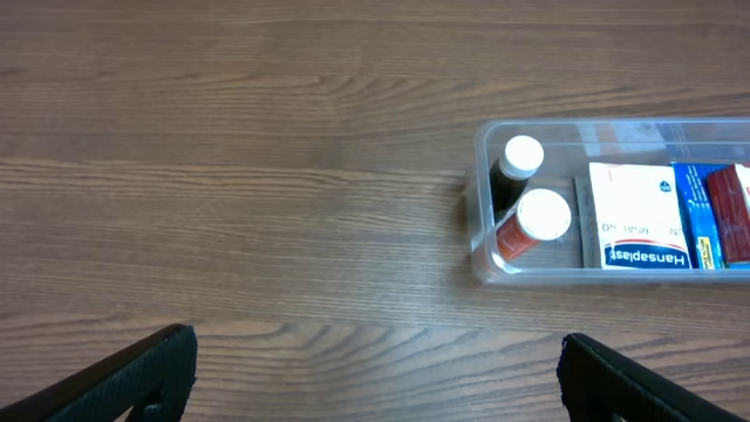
Which way across the photo must the bottle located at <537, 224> be dragged so that it reaches the red box located at <730, 179>? Select right or left.
(1) right
(2) left
(1)
Could you work out how the container located at <621, 141> must move to reach the bottle located at <537, 224>, in terms of the camera's left/right, up/down and forward/back?
(1) right: 12 centimeters, up: 7 centimeters, back: 10 centimeters
(2) right: 12 centimeters, down: 7 centimeters, back: 10 centimeters
(3) left: 12 centimeters, down: 7 centimeters, back: 10 centimeters
(4) left: 12 centimeters, up: 7 centimeters, back: 10 centimeters
(3)
Is the bottle narrow enough to fit between gripper fingers that open to 5 centimeters?
(1) No
(2) Yes
(2)
